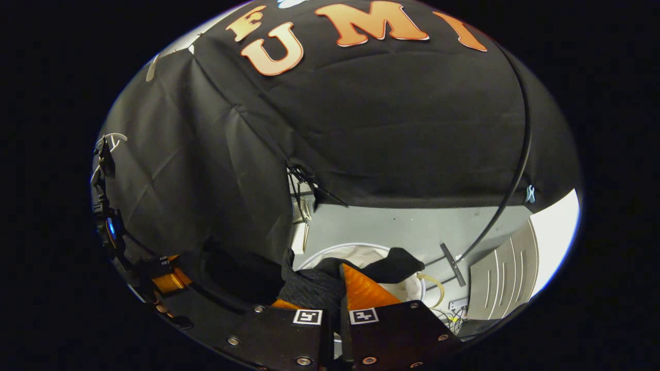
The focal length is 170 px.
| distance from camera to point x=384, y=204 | 111.3 centimetres. |
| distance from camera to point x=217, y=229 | 67.5 centimetres. |
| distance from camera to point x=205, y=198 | 64.6 centimetres. |
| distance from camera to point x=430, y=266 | 73.4 centimetres. |
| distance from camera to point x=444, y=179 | 80.2 centimetres. |
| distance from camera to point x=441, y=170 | 76.9 centimetres. |
